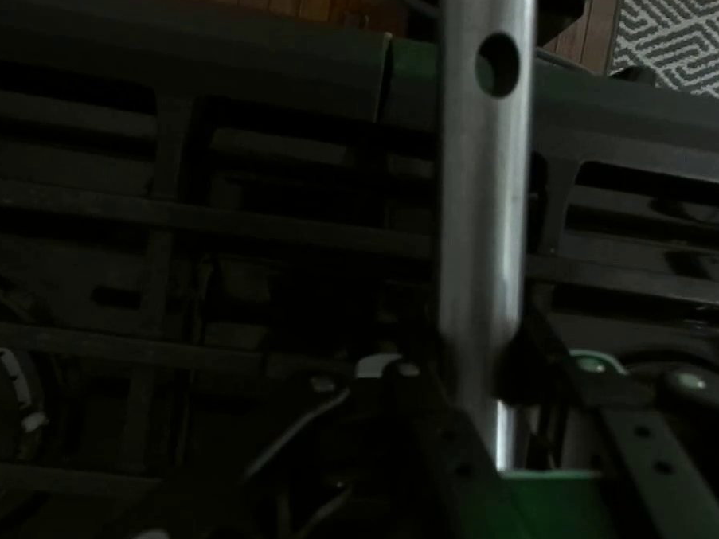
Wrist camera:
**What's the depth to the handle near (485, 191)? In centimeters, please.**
15.2 cm.

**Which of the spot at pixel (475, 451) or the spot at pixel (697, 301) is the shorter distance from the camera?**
The spot at pixel (475, 451).

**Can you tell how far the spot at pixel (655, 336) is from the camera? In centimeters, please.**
29.7 cm.

